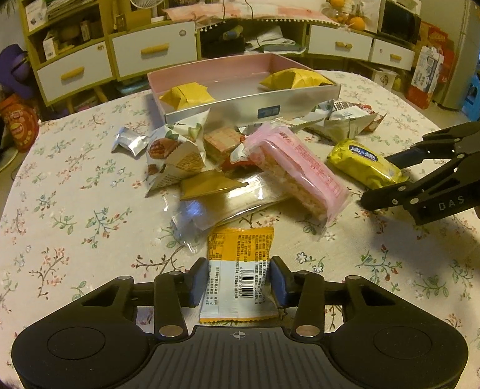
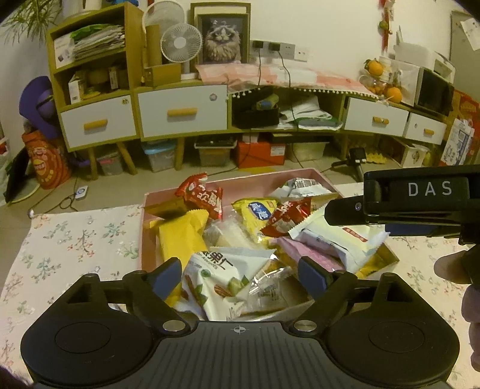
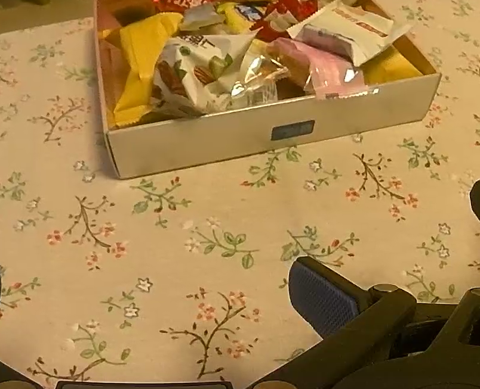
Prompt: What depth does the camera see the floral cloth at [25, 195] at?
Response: That's 11.5 inches.

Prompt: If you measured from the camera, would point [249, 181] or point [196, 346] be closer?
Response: Point [196, 346] is closest.

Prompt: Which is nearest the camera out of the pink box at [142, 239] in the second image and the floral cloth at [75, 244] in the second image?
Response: The nearer one is the pink box.

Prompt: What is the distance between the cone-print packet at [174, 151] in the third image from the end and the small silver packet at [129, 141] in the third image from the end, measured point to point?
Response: Approximately 4.4 inches.

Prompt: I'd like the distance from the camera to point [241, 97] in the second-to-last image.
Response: Depth: 32.5 inches.

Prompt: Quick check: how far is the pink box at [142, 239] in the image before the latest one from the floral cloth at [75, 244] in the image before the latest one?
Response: About 5.6 inches apart.

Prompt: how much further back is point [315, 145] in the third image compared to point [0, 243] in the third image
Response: Looks like 2.2 inches.

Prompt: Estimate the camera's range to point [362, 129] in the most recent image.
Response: 12.9 inches from the camera.

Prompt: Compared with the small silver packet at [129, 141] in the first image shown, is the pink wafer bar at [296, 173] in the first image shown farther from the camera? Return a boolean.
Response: False

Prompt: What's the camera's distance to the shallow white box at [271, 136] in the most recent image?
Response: I'd say 12.0 inches.

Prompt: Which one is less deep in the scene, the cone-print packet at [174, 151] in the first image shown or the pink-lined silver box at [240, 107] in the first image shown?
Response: That would be the cone-print packet.

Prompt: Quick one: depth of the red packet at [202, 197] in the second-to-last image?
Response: It's roughly 10.5 inches from the lens.

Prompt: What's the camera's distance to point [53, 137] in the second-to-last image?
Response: The depth is 30.7 inches.

